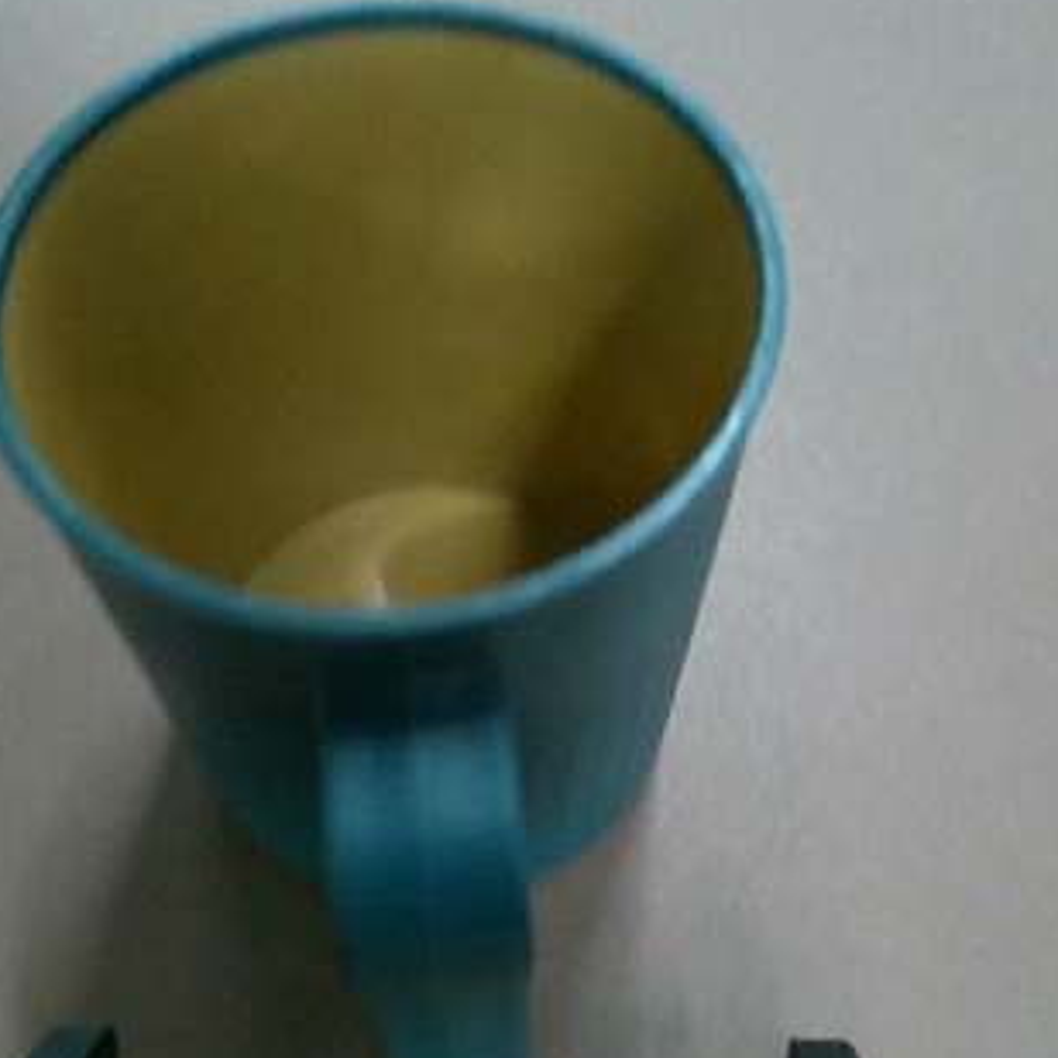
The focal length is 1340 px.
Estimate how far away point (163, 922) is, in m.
0.198
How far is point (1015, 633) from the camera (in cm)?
22.4
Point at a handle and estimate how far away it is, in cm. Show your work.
Position in the image: (431, 939)
Edges: (331, 906), (526, 886)
Apparent span = √((526 - 331)² + (906 - 886)²) = 196 px
Actual span ≈ 1.7 cm
Distance from the camera = focal length × actual span / apparent span = 1340 × 1.7 / 196 = 11.6 cm
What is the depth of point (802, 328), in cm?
25.5
